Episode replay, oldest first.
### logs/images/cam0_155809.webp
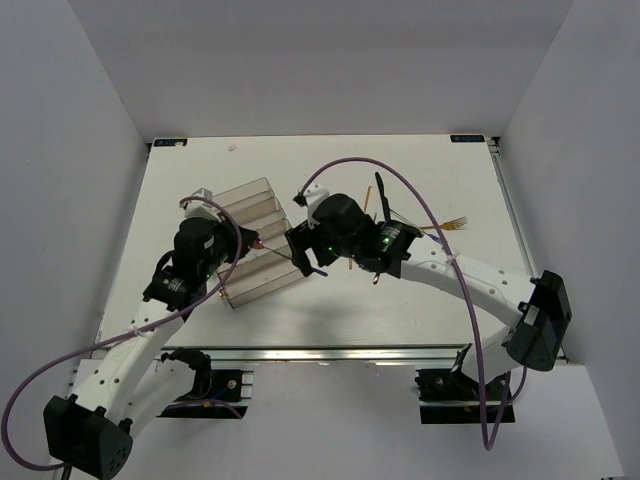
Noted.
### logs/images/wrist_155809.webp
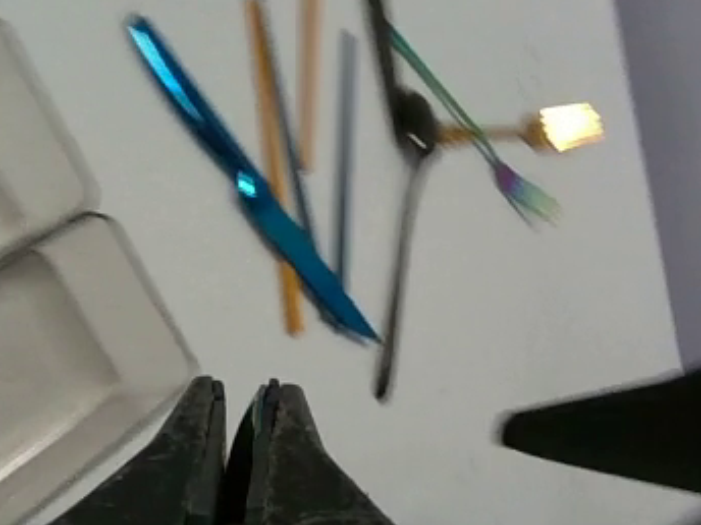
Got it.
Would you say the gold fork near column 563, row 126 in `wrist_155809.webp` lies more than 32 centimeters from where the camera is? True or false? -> true
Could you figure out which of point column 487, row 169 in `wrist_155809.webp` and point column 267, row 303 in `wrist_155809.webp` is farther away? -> That's point column 487, row 169 in `wrist_155809.webp`.
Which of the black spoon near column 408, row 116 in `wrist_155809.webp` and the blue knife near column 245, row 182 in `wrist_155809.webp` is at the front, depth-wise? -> The blue knife is in front.
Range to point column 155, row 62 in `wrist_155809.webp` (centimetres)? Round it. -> Around 39 centimeters.
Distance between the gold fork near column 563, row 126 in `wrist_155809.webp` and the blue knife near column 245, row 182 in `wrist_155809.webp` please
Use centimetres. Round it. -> They're about 35 centimeters apart.
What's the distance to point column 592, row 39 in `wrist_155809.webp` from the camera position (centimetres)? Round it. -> Point column 592, row 39 in `wrist_155809.webp` sits about 75 centimeters away.
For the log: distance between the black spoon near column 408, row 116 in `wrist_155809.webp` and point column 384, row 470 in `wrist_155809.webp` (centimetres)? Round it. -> Somewhere around 23 centimeters.
